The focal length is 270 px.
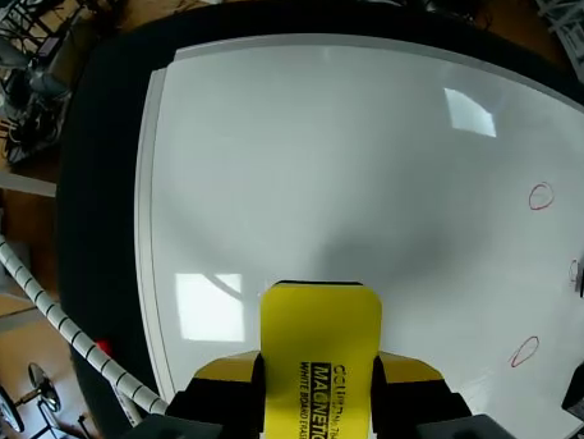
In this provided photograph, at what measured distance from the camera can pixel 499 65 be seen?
0.666ft

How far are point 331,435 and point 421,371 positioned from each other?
0.049m

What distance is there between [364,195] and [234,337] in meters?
0.147

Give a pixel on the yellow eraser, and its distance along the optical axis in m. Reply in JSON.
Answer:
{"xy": [320, 380], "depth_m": 0.091}

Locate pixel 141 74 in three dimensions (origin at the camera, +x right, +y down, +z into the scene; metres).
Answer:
(-0.157, -0.149, 0.216)

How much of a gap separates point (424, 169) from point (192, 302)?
8.36 inches

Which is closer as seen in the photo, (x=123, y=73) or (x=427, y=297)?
(x=427, y=297)

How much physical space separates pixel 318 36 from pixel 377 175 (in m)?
0.145

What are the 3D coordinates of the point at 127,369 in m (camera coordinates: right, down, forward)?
(-0.165, 0.139, 0.196)

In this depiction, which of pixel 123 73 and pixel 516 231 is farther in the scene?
pixel 123 73

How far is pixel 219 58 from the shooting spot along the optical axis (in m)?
0.210

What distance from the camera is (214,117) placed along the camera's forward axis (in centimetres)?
20.5

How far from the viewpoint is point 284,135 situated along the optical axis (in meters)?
0.201

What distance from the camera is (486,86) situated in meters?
0.200

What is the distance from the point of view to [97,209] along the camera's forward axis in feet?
0.680

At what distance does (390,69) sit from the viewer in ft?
0.669

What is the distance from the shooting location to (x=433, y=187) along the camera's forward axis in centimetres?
19.4
